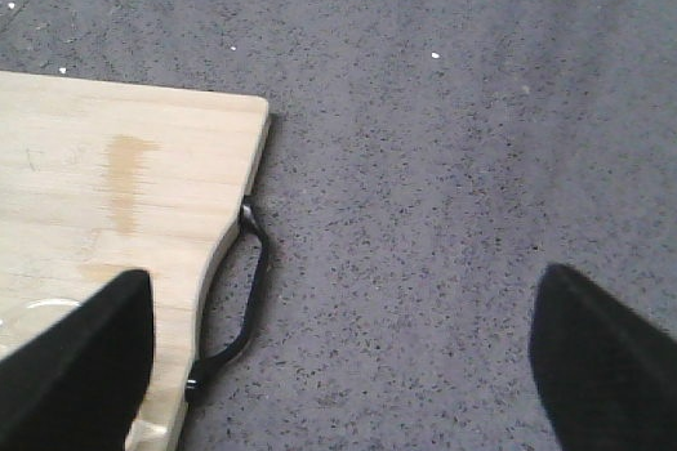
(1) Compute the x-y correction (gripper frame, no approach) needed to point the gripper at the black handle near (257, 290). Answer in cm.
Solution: left 4.7 cm / down 11.0 cm
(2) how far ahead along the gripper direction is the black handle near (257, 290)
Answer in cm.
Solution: 17.0 cm
